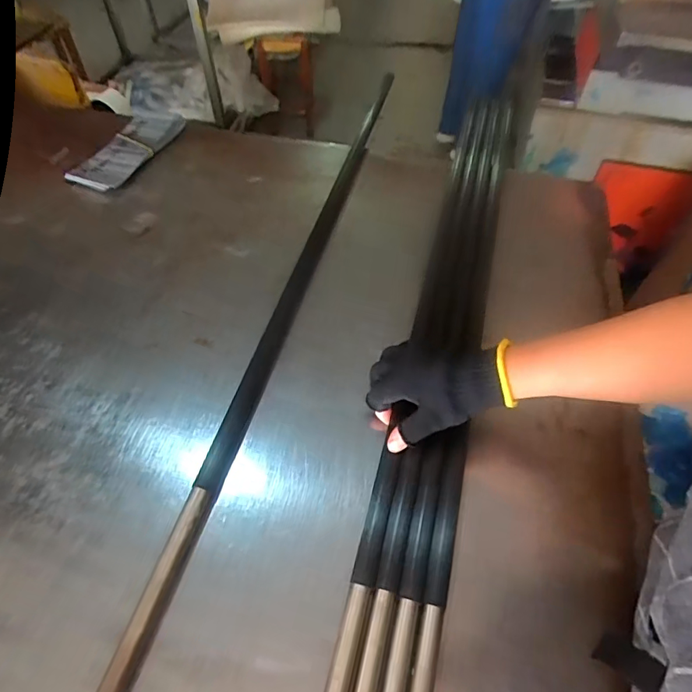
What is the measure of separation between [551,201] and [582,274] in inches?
5.42

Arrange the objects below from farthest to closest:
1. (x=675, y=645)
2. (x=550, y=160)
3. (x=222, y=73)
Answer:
(x=222, y=73)
(x=550, y=160)
(x=675, y=645)

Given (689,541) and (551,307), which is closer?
(689,541)

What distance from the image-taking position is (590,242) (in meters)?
0.64

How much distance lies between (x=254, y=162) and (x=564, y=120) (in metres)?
0.89

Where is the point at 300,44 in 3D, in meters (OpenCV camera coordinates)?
(-0.163, -1.073, 1.637)

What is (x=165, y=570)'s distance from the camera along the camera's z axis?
40.1cm

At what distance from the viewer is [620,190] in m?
1.34

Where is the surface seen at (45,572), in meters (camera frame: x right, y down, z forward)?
(-0.267, 0.201, 0.409)

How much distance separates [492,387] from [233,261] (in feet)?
1.27

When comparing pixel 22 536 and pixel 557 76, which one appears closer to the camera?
pixel 22 536

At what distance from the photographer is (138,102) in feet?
6.22

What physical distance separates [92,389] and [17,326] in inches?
5.75

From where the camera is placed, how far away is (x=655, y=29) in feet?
2.77

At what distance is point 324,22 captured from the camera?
2003 millimetres

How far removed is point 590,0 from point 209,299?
1.17m

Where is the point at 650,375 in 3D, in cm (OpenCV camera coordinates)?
(22.8, 2.2, 34.5)

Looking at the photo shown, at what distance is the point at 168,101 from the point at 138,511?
74.77 inches

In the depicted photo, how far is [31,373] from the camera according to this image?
0.52m

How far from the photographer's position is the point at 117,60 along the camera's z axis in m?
2.08

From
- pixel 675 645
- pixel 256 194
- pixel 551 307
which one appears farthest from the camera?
pixel 256 194

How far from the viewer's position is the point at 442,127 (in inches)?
73.52

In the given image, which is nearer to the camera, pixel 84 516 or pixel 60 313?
pixel 84 516
